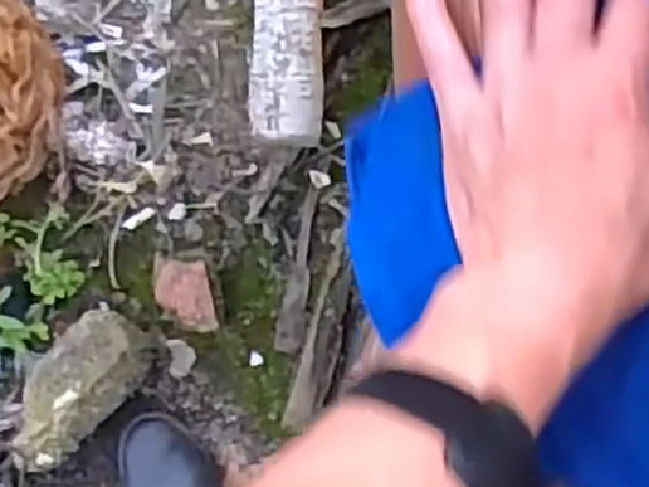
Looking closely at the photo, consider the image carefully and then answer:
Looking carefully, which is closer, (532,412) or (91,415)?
(532,412)

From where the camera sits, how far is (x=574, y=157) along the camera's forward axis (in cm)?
36.4

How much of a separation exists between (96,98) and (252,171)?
16.0 centimetres

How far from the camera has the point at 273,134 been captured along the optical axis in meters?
0.90

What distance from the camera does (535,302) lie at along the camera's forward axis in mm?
357

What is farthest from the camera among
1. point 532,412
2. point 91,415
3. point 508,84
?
point 91,415

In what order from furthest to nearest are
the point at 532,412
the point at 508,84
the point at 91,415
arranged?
1. the point at 91,415
2. the point at 508,84
3. the point at 532,412

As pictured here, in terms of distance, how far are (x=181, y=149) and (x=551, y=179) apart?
2.098ft

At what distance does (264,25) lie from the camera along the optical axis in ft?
2.98

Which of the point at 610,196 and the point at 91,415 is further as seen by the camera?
the point at 91,415

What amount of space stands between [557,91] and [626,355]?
10.7 cm

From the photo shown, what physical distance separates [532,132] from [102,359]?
672 mm

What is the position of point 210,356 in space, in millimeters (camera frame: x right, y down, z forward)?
(-116, 115, 1022)

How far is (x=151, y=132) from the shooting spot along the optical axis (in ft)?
3.10

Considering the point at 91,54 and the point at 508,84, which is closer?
the point at 508,84

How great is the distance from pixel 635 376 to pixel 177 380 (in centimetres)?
69.1

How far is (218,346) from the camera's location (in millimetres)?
1016

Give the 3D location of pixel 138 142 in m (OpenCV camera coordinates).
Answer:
(-0.175, -0.095, 0.953)

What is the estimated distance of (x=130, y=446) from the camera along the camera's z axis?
1010mm

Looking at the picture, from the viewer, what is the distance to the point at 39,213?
0.97 metres

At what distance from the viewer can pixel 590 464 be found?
1.334 feet

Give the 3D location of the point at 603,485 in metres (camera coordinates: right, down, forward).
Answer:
(0.114, 0.099, 0.409)

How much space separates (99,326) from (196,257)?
125 millimetres
